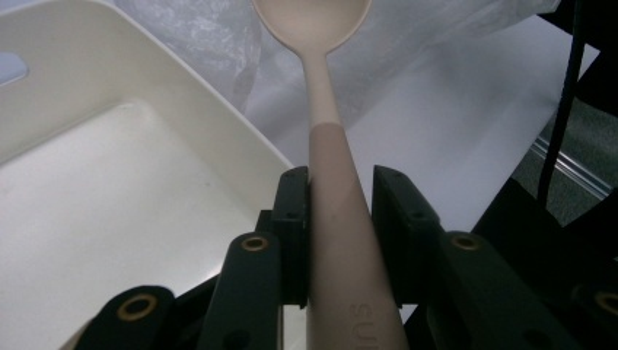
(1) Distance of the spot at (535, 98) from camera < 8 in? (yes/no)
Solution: No.
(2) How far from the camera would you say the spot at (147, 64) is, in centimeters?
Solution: 22.3 cm.
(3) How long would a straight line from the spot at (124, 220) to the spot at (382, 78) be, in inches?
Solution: 11.0 in.
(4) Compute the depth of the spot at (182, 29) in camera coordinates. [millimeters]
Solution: 334 mm.
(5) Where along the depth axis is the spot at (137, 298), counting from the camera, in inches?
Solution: 2.4 in.
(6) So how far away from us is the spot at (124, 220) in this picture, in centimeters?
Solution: 23.4 cm.
